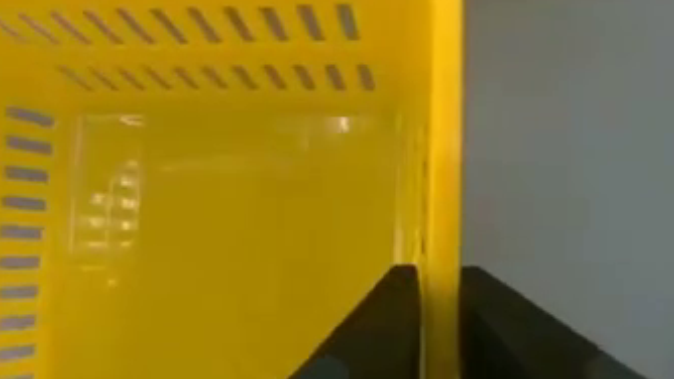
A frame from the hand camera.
### How far off is the surface at (x=386, y=242) from whoever took this picture, in millimeters? Answer in JSON.
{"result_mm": 153}

### Judging from the image, how far is the surface at (x=386, y=242) from the surface at (x=120, y=176), in millimeters? Answer in JSON.
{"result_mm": 68}

### Can you estimate how far the surface at (x=220, y=230) is from the surface at (x=156, y=257), in millimeters? Answer in JSON.
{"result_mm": 17}

